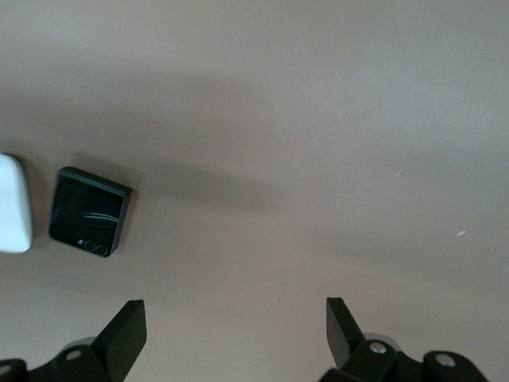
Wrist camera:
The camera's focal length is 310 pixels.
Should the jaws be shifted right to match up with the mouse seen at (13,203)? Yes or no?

no

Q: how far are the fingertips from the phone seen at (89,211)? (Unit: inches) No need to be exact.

9 inches

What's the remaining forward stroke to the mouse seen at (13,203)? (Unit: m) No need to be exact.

0.16 metres

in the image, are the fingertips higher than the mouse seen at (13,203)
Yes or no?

no

